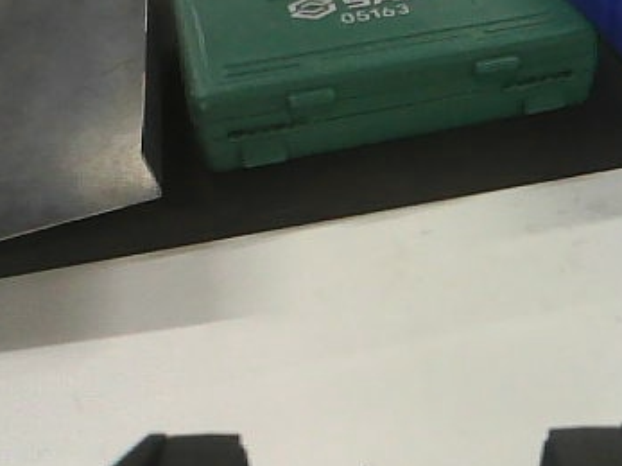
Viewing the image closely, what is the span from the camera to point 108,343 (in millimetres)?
656

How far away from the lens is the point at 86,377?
2.073ft

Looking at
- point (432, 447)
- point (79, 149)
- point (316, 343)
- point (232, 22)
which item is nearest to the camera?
point (432, 447)

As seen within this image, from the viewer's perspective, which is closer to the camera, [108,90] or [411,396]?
[411,396]

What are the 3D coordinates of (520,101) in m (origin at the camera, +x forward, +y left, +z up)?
(0.744, -0.178, 0.112)

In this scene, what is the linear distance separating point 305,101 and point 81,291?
0.749 ft

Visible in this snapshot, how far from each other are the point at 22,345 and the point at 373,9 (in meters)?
0.402

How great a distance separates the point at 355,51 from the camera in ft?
2.399

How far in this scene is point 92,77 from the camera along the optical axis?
2.698 ft

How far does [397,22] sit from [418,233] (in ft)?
0.616

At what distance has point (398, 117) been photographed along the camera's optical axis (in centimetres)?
73.6

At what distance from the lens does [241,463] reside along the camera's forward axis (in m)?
0.112

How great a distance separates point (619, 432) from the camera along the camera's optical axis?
10.7 cm

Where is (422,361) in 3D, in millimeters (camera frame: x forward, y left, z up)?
(605, -77, -89)

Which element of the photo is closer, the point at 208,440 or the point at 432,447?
the point at 208,440

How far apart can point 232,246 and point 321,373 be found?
0.544 feet

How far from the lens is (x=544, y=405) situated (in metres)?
0.561

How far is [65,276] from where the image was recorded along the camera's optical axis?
2.369ft

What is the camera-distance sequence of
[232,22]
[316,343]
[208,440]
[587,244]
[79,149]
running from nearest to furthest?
[208,440]
[316,343]
[587,244]
[79,149]
[232,22]

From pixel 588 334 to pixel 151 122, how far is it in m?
0.349

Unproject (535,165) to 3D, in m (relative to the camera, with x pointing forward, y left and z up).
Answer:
(0.752, -0.193, 0.058)

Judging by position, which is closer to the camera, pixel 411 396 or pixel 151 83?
pixel 411 396

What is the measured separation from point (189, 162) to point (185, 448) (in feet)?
2.159
